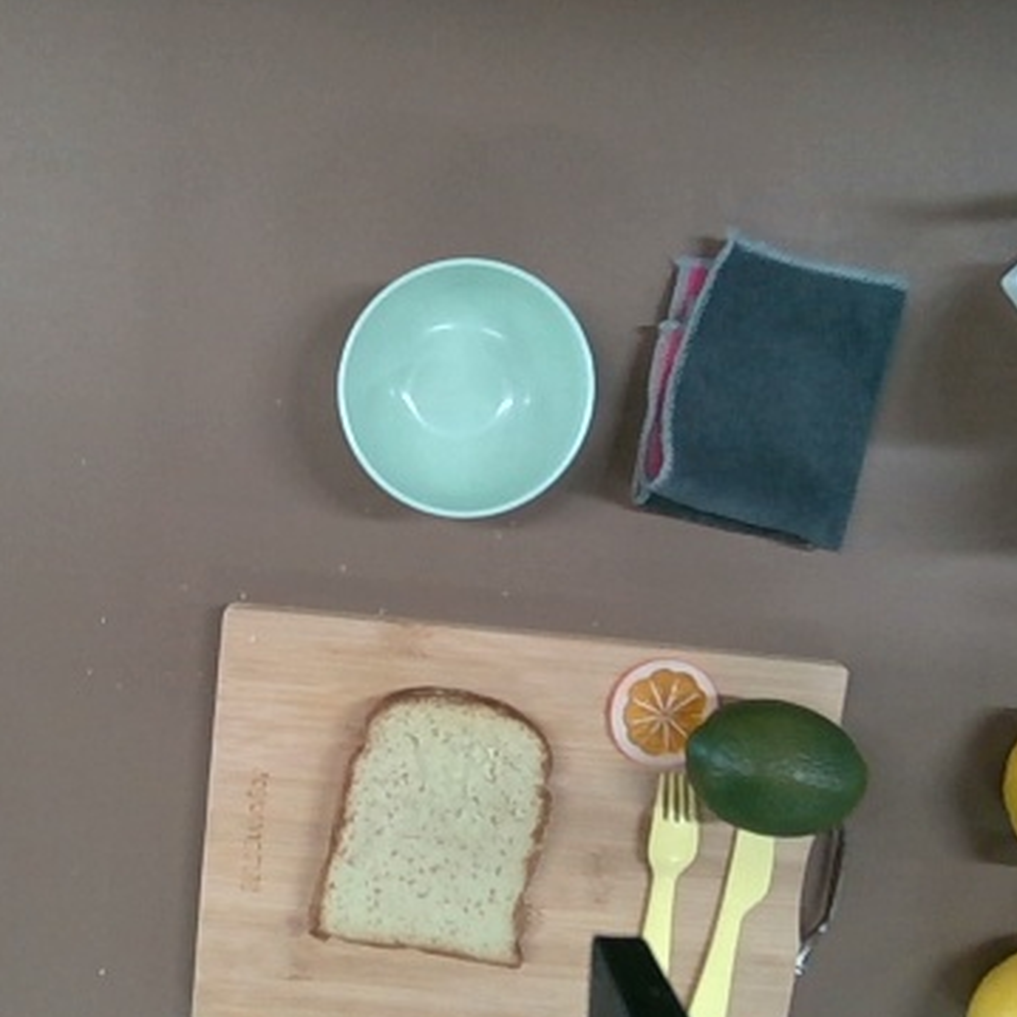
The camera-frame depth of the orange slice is 57.1 cm.
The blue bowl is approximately 12.1 cm in width.
